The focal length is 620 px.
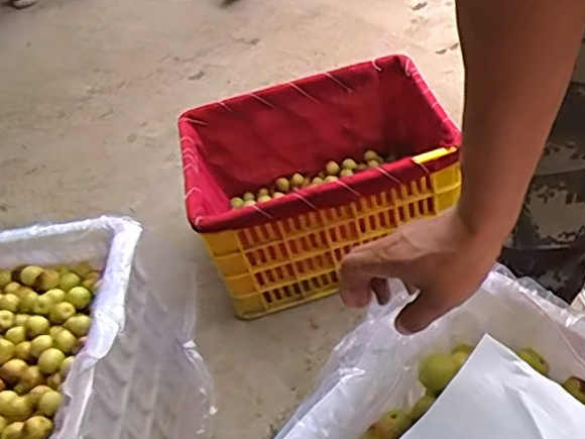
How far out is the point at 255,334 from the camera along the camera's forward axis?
1191 millimetres

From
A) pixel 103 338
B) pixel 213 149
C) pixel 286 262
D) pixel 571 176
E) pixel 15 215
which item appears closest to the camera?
pixel 571 176

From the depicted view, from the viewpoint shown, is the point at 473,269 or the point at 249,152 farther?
the point at 249,152

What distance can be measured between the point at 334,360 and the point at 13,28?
2252mm

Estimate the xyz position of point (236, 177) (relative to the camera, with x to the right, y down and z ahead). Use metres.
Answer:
(-0.118, -0.093, 1.376)

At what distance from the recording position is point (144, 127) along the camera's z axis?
1.767 metres

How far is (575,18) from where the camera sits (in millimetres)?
400

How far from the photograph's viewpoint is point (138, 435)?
3.024ft

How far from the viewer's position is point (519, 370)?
1.748ft

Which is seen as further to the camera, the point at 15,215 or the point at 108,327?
the point at 15,215

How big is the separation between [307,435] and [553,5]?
15.12 inches

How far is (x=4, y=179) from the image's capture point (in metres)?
1.644

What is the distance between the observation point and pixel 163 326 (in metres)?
1.088

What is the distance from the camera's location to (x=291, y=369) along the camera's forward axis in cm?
111.0

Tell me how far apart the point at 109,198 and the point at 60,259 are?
525mm

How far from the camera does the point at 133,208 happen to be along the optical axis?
1.468 metres

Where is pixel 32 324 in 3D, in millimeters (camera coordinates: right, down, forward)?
(-355, 144, 923)

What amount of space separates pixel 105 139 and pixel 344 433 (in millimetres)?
1334

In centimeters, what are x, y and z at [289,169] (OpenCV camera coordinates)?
(-0.3, -11.4, 140.9)

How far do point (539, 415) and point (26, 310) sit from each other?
0.734 meters

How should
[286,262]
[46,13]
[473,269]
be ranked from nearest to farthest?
[473,269], [286,262], [46,13]

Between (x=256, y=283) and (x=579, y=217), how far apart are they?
60.9cm
